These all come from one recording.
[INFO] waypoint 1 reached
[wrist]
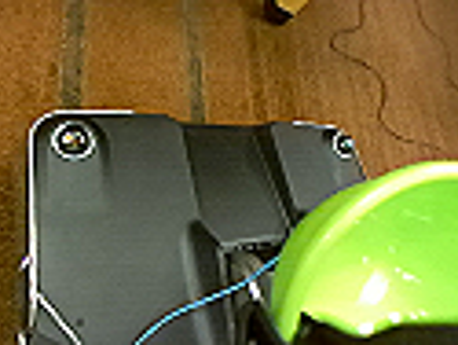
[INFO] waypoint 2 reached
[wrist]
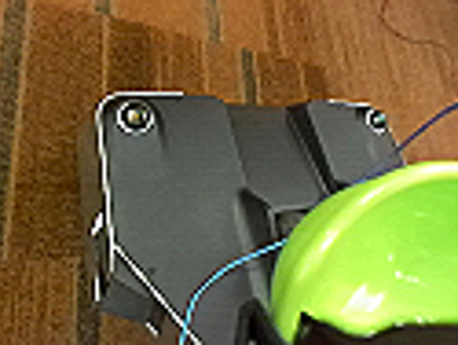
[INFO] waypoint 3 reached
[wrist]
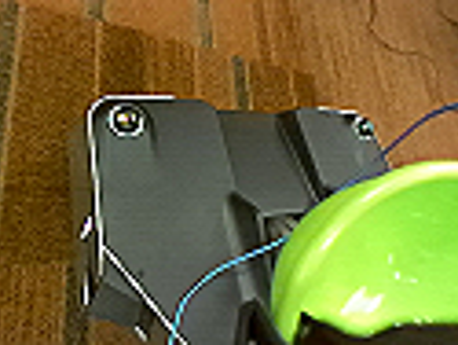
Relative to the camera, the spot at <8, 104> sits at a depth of 70.4 cm.
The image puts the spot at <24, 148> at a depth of 69.2 cm.
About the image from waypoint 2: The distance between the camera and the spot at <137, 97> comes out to 52.4 cm.
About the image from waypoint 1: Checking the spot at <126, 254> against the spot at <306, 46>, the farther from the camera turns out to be the spot at <306, 46>.
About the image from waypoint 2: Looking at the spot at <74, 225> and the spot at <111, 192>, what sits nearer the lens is the spot at <111, 192>.
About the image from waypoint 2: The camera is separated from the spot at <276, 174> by 62.6 cm.
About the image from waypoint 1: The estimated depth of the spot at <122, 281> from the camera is 41.6 cm.
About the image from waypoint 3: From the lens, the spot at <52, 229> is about 67.5 cm away.
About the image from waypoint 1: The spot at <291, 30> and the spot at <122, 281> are 103.5 cm apart.
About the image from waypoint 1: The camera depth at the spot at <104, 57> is 83.3 cm.
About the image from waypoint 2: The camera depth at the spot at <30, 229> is 65.5 cm.
